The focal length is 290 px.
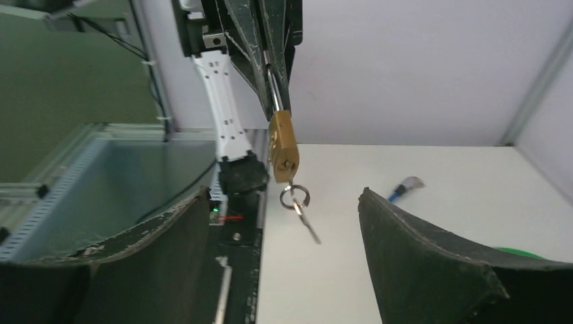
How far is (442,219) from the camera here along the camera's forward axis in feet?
2.068

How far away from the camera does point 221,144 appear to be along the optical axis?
52.4 cm

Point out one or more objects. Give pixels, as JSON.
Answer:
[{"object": "key ring", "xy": [295, 196]}]

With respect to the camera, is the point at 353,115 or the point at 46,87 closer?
the point at 353,115

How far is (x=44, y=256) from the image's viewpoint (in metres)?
0.543

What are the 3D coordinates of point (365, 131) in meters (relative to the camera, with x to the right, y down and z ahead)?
(0.233, -0.094, 0.884)

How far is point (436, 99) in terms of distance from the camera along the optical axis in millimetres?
813

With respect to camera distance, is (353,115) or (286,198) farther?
(353,115)

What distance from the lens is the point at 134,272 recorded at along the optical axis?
72mm

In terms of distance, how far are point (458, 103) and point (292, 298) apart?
70.1 cm

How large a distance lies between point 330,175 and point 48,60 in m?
1.011

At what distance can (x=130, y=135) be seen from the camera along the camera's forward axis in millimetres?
851

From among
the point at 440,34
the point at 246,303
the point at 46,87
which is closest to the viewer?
the point at 246,303

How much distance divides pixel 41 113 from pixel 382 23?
1.264 metres

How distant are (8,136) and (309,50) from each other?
4.094 ft

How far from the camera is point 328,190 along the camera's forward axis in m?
0.688

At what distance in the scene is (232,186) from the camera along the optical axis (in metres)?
0.537

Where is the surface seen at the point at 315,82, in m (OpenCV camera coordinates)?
(0.071, -0.216, 0.789)
